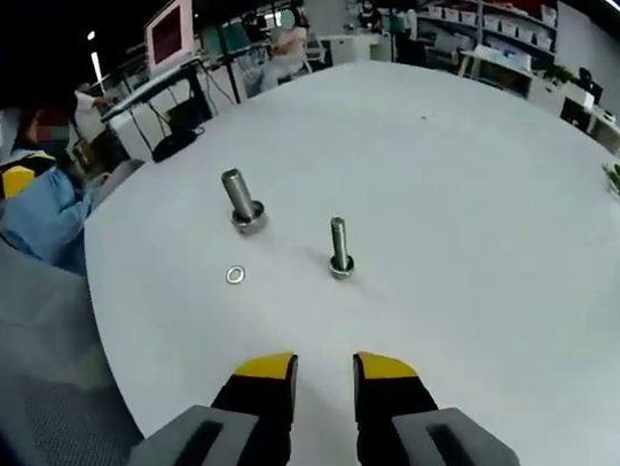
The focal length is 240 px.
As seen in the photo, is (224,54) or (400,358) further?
(224,54)

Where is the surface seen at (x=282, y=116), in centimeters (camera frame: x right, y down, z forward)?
(-5.8, -24.1, 45.9)

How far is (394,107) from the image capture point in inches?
16.70

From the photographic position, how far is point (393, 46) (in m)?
2.813

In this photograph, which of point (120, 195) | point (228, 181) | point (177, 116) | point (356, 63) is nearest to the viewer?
point (228, 181)

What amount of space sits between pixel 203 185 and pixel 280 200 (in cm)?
14.0

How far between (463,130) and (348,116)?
0.214 metres

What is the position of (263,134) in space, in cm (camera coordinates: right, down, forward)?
(-8.5, -17.8, 40.9)

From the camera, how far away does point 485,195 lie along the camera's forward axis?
23.0 cm

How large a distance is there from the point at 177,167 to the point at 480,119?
61.9 centimetres

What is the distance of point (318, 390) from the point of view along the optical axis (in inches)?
5.42

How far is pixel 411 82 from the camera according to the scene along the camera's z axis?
571 mm

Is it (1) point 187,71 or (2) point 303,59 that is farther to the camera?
(2) point 303,59

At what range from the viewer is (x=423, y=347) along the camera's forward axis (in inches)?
5.67

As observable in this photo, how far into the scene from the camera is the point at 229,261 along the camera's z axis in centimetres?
22.5

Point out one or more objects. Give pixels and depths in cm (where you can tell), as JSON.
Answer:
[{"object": "blue sleeve", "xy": [47, 208]}, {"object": "thick stud", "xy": [241, 200], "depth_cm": 22.0}, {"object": "thin stud", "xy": [338, 248], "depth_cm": 16.7}, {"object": "washer", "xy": [236, 276], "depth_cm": 21.2}]

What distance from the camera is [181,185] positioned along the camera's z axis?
1.136ft

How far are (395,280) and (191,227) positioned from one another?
0.765ft
